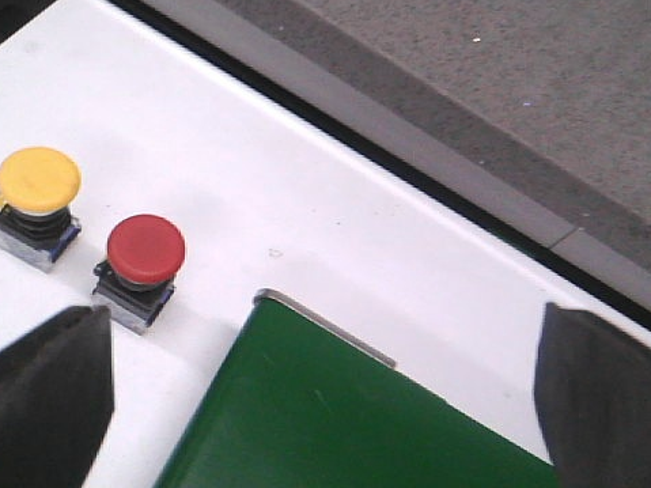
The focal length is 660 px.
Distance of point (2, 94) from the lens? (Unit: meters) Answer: 0.434m
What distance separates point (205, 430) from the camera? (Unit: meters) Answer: 0.311m
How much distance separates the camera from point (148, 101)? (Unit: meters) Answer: 0.470m
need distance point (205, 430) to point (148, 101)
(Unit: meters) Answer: 0.255m
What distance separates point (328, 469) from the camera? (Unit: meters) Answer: 0.322m
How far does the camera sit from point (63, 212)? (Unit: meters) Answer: 0.355m
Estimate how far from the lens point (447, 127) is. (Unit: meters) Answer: 0.455m
